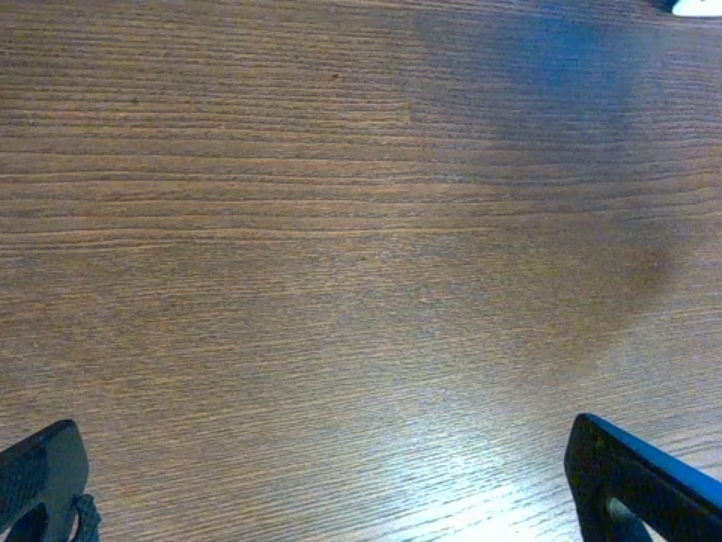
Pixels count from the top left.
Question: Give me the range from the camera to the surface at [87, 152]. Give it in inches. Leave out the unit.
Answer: 7.4

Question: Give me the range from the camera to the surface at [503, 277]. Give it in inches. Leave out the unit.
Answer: 10.0

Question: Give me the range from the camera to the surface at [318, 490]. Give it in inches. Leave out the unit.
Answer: 8.9

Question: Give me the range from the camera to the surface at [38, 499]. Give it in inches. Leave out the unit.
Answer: 3.0

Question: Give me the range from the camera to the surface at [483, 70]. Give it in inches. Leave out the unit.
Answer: 9.6

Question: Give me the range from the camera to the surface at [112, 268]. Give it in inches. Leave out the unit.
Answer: 7.6

